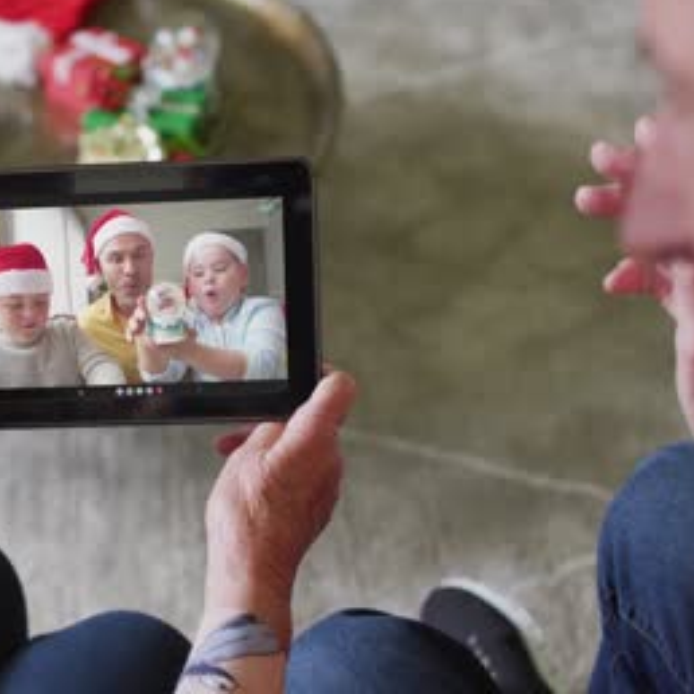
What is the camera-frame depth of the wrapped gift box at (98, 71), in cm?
164.7
